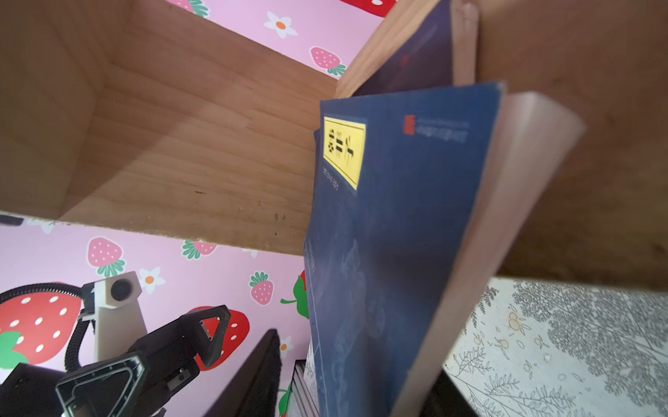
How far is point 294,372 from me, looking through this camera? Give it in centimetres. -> 82.5 cm
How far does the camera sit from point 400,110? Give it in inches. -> 3.4 in
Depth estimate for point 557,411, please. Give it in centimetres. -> 23.8 cm
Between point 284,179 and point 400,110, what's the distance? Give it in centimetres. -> 19.6 cm
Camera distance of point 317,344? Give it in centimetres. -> 14.2 cm
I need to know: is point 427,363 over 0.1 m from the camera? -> nope
